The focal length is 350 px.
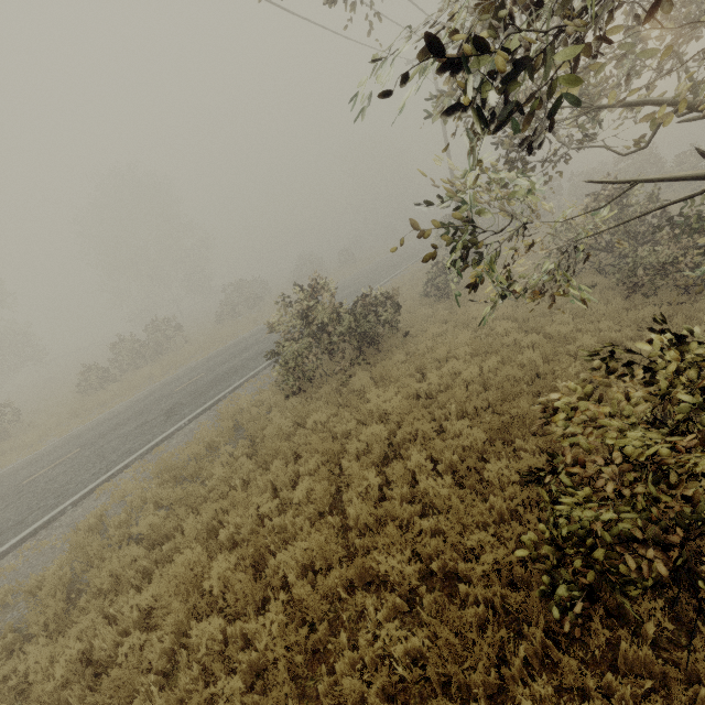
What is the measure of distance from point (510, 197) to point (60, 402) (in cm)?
2631

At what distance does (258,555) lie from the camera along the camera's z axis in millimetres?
5812

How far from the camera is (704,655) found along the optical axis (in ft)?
11.2

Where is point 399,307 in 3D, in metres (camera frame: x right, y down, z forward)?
(1.78, -1.70, 13.44)

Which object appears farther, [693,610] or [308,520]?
[308,520]

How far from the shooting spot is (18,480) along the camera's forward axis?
39.4 ft

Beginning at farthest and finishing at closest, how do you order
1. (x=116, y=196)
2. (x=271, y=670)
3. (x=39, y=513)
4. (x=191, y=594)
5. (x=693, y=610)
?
(x=116, y=196)
(x=39, y=513)
(x=191, y=594)
(x=271, y=670)
(x=693, y=610)

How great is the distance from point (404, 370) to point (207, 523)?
20.8ft

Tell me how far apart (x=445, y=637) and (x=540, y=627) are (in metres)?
1.04

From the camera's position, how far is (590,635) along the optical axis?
3.83m

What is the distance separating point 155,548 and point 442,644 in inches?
247

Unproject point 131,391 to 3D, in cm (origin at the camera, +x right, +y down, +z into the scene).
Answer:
(-1245, 220, 1988)

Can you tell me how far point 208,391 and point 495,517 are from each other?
493 inches

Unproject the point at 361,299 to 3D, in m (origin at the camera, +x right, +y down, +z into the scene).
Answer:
(0.33, -1.90, 12.53)

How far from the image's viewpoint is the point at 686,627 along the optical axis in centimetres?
365

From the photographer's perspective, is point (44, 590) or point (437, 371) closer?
point (44, 590)

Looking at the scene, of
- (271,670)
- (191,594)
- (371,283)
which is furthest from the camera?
(371,283)

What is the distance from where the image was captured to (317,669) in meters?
4.36

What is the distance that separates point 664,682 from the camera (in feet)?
10.9

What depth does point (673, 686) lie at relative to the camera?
3.23m

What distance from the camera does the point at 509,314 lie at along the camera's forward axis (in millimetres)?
12211

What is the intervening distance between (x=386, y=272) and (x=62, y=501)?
25.2 m

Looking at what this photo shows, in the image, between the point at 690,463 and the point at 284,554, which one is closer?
the point at 690,463
